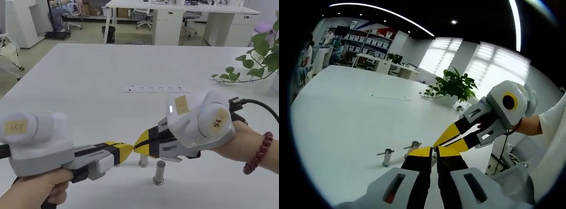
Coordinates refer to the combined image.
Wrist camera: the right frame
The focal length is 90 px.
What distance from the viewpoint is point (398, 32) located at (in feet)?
11.86

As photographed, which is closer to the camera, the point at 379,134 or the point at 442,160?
the point at 442,160

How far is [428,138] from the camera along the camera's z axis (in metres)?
0.34

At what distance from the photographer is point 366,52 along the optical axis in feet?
10.25

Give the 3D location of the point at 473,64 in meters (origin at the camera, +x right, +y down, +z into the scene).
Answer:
(1.211, -1.222, 2.328)

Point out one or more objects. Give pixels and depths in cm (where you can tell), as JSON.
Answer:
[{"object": "plant", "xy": [454, 85], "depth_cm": 77.4}, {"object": "windows", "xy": [496, 65]}]

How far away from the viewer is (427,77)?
3.58 meters

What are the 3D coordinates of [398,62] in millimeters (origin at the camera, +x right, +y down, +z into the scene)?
(-1336, -1720, 3126)

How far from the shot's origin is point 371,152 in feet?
0.56

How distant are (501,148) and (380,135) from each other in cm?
249.5

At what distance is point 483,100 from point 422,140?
0.803 ft

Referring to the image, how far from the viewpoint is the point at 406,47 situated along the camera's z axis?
4.42m

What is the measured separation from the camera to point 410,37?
4180 millimetres

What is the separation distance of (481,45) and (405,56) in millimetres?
4168

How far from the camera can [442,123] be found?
506mm

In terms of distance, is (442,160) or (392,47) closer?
(442,160)

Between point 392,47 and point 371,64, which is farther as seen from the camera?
point 392,47

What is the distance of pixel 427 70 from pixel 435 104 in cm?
325.7
